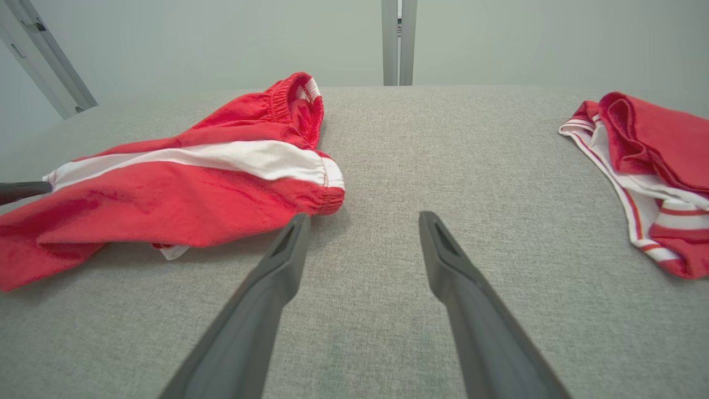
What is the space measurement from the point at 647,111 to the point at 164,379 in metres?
0.392

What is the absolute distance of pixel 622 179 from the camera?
21.1 centimetres

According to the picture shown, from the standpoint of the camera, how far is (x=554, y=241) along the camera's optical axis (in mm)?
180

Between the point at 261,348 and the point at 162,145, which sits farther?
the point at 162,145

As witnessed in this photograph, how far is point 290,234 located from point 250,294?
28 mm

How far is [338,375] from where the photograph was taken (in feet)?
0.467

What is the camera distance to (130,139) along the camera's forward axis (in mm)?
337

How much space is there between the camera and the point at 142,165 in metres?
0.200

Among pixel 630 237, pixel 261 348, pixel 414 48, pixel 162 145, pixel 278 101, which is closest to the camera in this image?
pixel 261 348

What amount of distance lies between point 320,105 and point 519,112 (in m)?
0.225

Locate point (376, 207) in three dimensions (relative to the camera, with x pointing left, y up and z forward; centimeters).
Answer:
(-1.8, -0.7, 21.3)

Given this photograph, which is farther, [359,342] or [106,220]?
[106,220]

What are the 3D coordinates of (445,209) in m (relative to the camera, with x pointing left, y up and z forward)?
(-0.068, -0.008, 0.206)

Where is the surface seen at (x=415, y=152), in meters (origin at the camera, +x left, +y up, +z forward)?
(-0.059, 0.044, 0.259)

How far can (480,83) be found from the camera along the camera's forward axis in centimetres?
67.0

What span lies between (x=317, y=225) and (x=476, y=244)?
4.41 inches

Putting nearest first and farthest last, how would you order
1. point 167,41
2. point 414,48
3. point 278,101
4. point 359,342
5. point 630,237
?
point 359,342 < point 630,237 < point 278,101 < point 414,48 < point 167,41

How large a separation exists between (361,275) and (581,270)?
0.136 meters

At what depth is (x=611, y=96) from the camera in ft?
0.758

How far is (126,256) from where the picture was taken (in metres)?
0.205

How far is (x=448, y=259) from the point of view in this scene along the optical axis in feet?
0.270

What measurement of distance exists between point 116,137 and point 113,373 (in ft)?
1.036

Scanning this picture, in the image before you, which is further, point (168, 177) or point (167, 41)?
point (167, 41)
